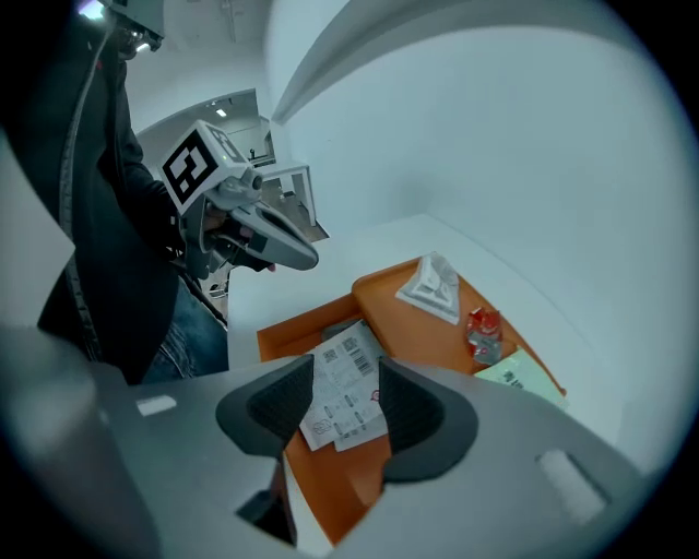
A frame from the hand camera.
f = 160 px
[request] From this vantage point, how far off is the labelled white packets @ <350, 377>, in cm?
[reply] 16.0 cm.
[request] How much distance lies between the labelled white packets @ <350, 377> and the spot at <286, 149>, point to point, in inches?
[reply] 132.6 in.
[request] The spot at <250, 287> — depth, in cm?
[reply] 30.4 cm.
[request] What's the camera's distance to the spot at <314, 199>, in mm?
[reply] 1794 mm.
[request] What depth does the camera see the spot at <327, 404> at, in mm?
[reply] 145 mm.
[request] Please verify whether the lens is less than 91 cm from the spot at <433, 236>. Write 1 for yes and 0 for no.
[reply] 1
